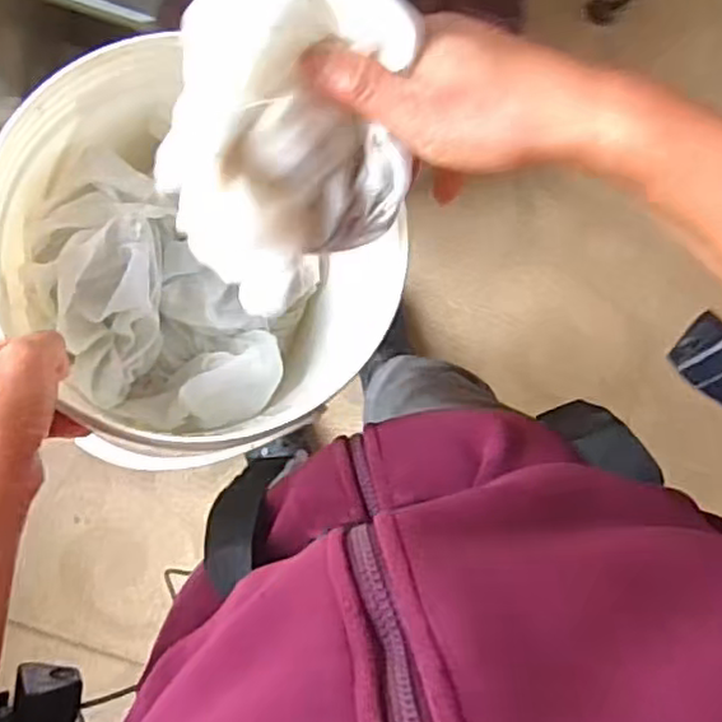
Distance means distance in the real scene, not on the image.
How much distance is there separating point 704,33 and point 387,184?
1.245 metres

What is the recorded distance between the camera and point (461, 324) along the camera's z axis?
53.22 inches

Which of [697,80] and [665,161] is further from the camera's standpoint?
[697,80]

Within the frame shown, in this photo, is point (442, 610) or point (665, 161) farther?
point (665, 161)

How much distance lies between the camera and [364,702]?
0.200m

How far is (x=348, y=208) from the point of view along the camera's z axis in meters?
0.341

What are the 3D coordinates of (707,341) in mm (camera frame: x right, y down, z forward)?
(145, -10, 327)

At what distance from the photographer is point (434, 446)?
1.420 ft

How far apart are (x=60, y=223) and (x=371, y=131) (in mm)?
256

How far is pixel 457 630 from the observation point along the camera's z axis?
8.34 inches

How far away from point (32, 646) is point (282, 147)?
1.179 m

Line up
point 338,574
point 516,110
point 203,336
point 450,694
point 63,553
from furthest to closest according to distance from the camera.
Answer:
point 63,553 > point 203,336 > point 516,110 > point 338,574 > point 450,694

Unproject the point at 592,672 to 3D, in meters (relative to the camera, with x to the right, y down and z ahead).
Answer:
(0.053, 0.071, 0.191)

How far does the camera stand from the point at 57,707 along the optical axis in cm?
37.6

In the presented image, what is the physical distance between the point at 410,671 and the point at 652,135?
0.200m

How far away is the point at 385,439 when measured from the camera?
441 mm

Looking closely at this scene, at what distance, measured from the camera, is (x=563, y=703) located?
18.0 centimetres

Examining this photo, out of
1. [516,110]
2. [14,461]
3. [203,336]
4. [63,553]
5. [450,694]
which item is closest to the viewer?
[450,694]

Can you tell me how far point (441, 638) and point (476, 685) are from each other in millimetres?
22

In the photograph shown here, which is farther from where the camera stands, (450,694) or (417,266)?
(417,266)

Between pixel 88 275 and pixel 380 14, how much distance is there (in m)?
0.259

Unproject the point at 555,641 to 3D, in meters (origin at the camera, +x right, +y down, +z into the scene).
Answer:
(0.049, 0.070, 0.207)

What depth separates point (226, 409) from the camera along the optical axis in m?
0.530
